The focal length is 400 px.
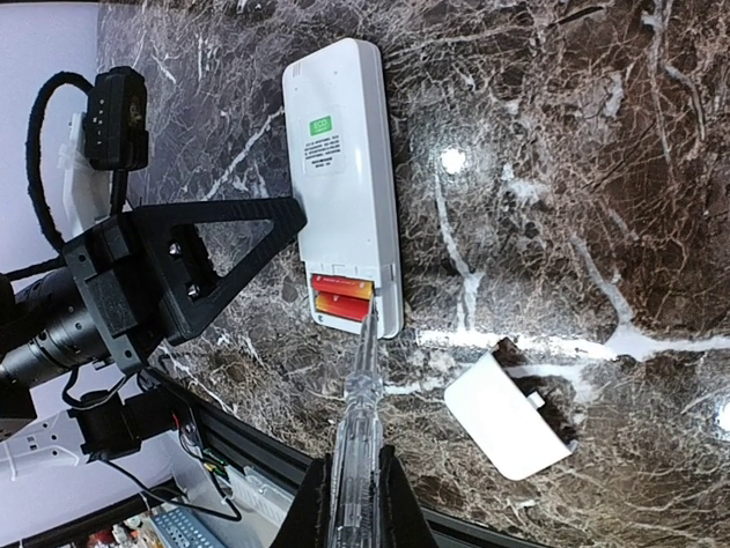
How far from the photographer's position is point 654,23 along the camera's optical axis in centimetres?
8.6

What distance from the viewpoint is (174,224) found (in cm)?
16.3

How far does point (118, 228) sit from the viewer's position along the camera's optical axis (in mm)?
143

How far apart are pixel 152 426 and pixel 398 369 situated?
1.348ft

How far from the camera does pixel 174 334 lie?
6.66 inches

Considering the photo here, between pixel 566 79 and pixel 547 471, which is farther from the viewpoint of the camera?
pixel 547 471

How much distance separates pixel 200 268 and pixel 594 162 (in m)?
0.18

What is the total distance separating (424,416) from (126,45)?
0.54m

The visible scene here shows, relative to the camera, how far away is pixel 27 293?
160 millimetres

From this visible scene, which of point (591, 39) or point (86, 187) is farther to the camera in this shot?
point (86, 187)

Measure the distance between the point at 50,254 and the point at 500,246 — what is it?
0.69 meters

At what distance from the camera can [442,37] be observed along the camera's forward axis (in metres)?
0.14

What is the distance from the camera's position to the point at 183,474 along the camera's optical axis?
0.58 m

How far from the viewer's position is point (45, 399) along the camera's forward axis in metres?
0.51

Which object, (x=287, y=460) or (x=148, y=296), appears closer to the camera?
(x=148, y=296)

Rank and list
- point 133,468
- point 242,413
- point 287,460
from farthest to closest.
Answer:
1. point 133,468
2. point 242,413
3. point 287,460

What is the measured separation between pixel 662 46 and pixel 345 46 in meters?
0.12

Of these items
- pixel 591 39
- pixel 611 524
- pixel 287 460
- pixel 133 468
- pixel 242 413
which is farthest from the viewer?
pixel 133 468

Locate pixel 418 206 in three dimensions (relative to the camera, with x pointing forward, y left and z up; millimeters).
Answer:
(166, -23, 29)

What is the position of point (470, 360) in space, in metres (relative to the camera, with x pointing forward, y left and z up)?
(0.164, -0.046, -0.037)

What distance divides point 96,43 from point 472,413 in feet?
2.63

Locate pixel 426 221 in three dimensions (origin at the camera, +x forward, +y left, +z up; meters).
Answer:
(0.166, -0.026, 0.022)

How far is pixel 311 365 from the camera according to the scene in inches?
9.58
